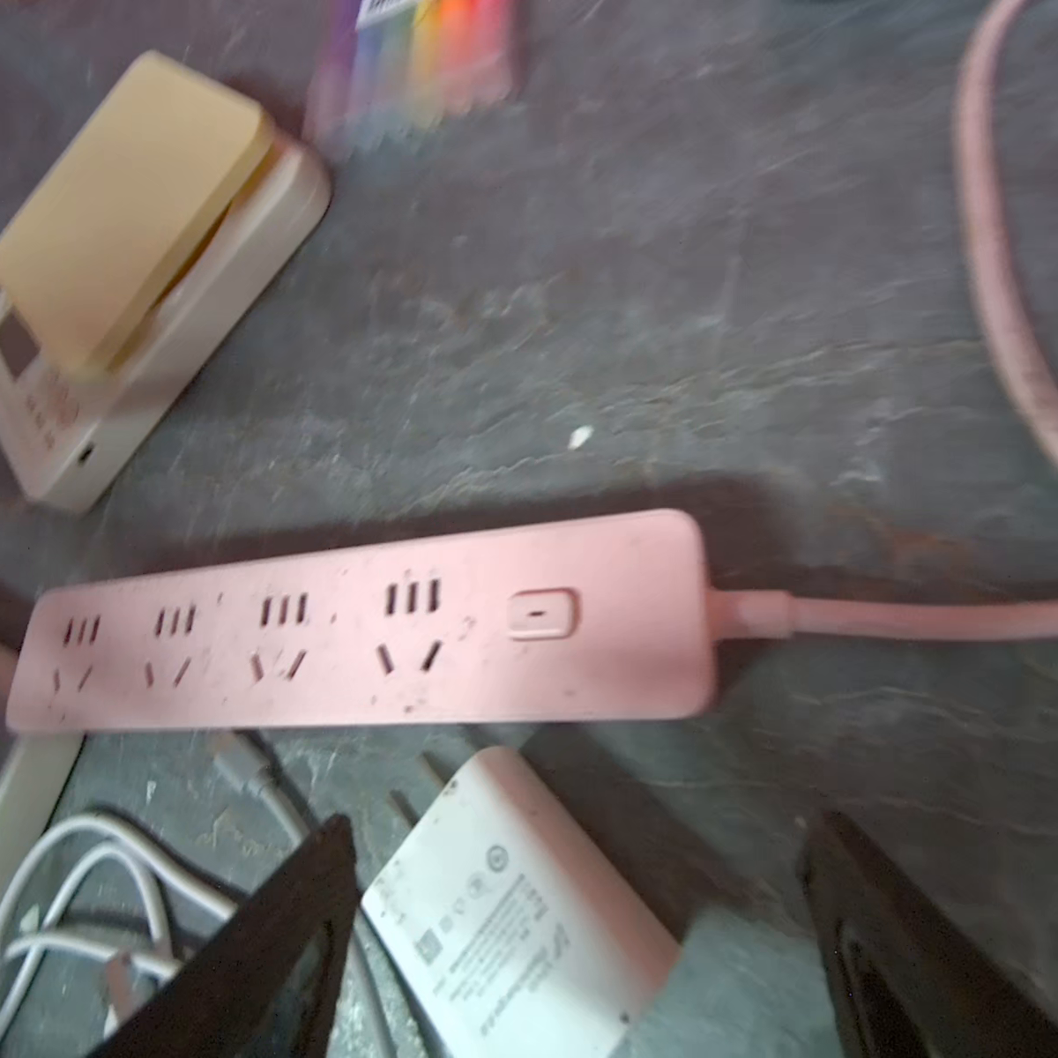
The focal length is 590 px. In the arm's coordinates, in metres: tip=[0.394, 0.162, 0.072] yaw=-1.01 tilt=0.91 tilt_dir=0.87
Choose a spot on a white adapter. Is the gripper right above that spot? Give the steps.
White adapter: at (533, 957)
Where the gripper would land: (662, 829)
Gap right in the picture ≈ -0.023 m
Gap up in the picture ≈ -0.021 m
Picture right, in the arm's axes = (cos(yaw), sin(yaw)) = (cos(-1.01), sin(-1.01)) = (0.532, -0.847)
Picture up, in the arm's axes = (-sin(yaw), cos(yaw)) = (0.847, 0.532)
Move = gap right × picture right + gap up × picture up = -0.023 × (0.532, -0.847) + (-0.021) × (0.847, 0.532) = (-0.030, 0.008) m
Target = tip + move = (0.394, 0.162) + (-0.030, 0.008) = (0.364, 0.170) m
Length of the move = √((-0.030)² + 0.008²) = 0.031 m
Lined up (within 0.02 m)? 0.031 ≥ 0.02, so no
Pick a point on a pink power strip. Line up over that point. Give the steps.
Pink power strip: at (540, 622)
Where the gripper would land: (662, 829)
Gap right in the picture ≈ -0.020 m
Gap up in the picture ≈ 0.043 m
Picture right, in the arm's axes = (cos(yaw), sin(yaw)) = (cos(-1.01), sin(-1.01)) = (0.532, -0.847)
Picture up, in the arm's axes = (-sin(yaw), cos(yaw)) = (0.847, 0.532)
Move = gap right × picture right + gap up × picture up = -0.020 × (0.532, -0.847) + 0.043 × (0.847, 0.532) = (0.026, 0.040) m
Target = tip + move = (0.394, 0.162) + (0.026, 0.040) = (0.420, 0.202) m
Length of the move = √(0.026² + 0.040²) = 0.048 m
Lined up before the move (within 0.02 m)? 0.048 ≥ 0.02, so no
